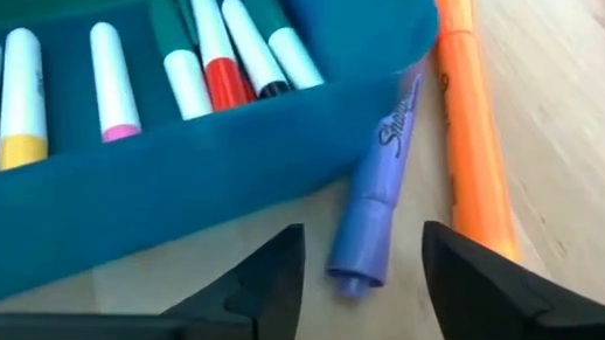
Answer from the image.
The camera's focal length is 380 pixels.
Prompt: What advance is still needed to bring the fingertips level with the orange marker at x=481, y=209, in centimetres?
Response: about 1.7 centimetres

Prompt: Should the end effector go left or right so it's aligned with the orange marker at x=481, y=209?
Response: right

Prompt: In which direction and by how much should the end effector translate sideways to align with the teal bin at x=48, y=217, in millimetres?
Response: left: 70 millimetres

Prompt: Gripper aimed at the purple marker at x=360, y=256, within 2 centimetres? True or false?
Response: true

